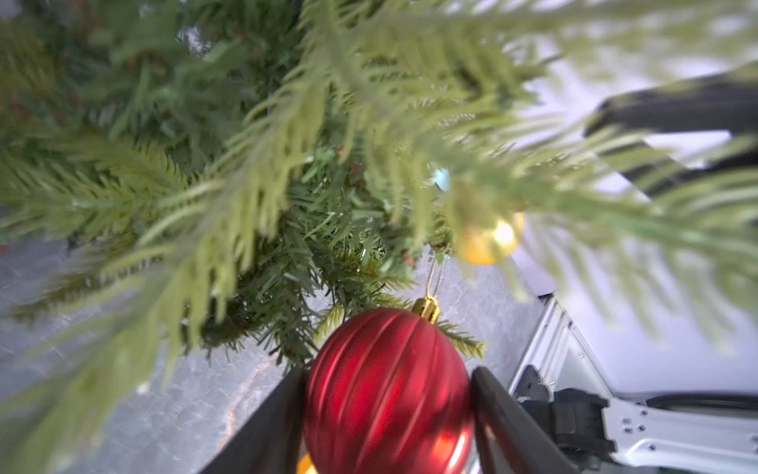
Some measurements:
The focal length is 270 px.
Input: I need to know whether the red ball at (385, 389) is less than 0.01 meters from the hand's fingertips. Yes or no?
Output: no
